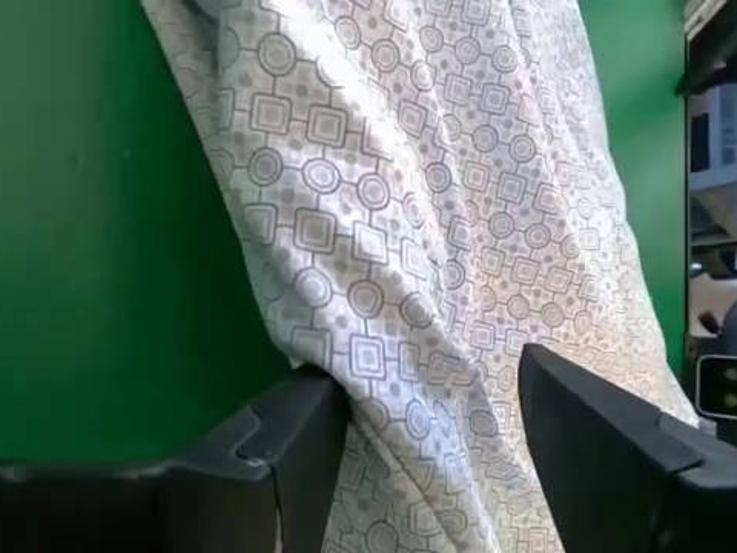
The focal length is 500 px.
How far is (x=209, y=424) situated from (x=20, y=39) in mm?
99

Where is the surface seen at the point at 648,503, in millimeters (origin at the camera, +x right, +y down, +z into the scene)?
(34, 28, 60)

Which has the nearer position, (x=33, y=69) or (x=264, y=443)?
(x=264, y=443)

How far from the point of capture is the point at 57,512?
1.44 inches

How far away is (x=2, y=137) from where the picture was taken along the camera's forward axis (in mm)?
106

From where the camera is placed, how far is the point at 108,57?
12.0cm

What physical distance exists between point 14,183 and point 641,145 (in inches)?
14.51

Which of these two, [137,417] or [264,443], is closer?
[264,443]

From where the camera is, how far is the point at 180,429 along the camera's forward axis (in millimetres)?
123

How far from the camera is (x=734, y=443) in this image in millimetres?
338

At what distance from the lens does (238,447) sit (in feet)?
0.20

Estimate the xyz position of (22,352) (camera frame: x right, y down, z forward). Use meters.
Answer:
(-0.072, 0.016, 0.104)

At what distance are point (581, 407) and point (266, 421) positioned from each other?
1.86 inches

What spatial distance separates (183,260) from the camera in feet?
0.42

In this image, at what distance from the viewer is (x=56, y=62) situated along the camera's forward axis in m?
0.11

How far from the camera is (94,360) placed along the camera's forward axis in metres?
0.11

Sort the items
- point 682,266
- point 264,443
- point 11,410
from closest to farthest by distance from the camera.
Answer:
1. point 264,443
2. point 11,410
3. point 682,266

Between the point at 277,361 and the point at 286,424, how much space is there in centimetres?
7.6

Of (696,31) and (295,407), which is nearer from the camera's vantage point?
(295,407)

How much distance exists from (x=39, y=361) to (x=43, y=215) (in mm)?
32

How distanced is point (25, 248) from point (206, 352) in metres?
0.05

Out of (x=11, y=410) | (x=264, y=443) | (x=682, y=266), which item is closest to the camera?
(x=264, y=443)

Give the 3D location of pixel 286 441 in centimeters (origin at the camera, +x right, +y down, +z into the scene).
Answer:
(-1.1, 2.1, 6.4)
